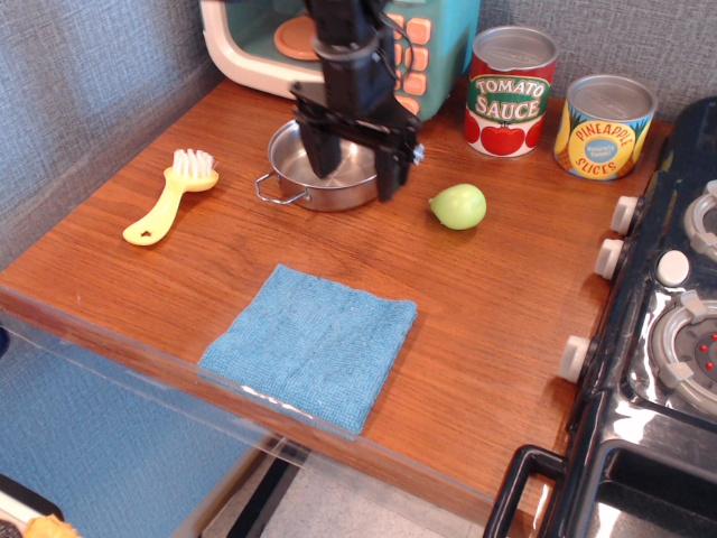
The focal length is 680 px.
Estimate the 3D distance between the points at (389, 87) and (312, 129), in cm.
6.0
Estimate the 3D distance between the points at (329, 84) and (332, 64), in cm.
1.6
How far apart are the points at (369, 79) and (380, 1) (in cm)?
4.8
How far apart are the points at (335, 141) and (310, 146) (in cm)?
2.6
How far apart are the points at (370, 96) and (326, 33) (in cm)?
5.1
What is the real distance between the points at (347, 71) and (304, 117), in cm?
6.1
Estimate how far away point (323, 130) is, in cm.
47.6
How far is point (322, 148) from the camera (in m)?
0.483
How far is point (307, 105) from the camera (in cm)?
46.3
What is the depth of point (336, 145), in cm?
49.7
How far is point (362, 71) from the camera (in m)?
0.414
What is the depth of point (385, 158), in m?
0.437
